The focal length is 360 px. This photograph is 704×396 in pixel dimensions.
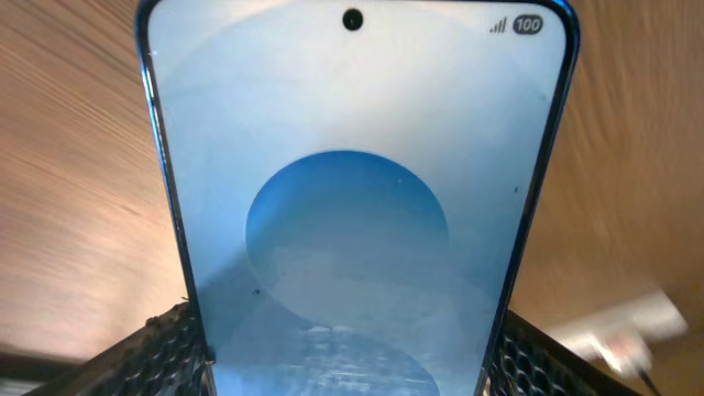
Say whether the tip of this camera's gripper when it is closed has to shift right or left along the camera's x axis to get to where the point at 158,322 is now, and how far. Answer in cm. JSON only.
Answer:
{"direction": "left", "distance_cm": 4.2}

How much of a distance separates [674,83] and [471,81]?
21.1cm

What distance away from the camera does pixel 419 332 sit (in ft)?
0.283

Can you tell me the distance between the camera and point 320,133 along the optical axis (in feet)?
0.225

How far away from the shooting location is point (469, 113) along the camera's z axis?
0.066m

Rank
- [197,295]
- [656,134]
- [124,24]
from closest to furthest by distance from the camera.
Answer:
[197,295], [124,24], [656,134]

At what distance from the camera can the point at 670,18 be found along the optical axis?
0.167m

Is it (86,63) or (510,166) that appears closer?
(510,166)

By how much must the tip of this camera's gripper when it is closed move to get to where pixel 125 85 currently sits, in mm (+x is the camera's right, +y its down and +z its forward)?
(-95, -82, 55)

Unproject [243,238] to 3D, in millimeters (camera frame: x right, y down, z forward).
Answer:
(-24, 9, 77)

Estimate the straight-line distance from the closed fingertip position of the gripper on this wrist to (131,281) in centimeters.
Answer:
23.1

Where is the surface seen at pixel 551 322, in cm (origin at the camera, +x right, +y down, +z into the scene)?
(27.2, 17.0, 48.6)

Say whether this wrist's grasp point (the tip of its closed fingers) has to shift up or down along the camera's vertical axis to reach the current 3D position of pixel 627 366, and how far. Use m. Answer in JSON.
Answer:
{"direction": "down", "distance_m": 0.189}

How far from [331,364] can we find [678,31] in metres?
0.221

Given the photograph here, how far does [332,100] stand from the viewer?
6.6cm

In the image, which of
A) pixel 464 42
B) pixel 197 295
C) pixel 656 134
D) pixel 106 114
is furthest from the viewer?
pixel 656 134

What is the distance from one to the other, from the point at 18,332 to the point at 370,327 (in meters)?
0.354

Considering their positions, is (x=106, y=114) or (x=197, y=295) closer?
(x=197, y=295)

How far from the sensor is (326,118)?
0.067m

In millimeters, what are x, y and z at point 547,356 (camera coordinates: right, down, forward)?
(37, 30, 68)

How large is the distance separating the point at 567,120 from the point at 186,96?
0.691 ft

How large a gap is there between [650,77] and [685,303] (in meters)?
0.506

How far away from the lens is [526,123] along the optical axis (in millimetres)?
65

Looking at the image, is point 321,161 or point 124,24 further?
point 124,24

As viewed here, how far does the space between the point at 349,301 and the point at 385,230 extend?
20 mm

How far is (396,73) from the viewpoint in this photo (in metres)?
0.064

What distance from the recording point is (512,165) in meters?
0.069
